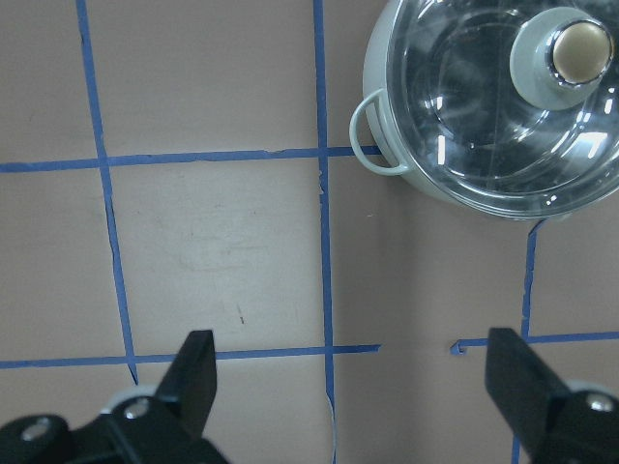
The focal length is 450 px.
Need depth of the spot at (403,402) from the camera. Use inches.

~21 in

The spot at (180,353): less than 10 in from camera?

yes

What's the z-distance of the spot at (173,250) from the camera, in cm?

~49 cm

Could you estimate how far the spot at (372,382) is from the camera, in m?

~0.53 m

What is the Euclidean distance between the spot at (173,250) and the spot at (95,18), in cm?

~24 cm

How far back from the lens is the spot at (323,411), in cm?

~53 cm

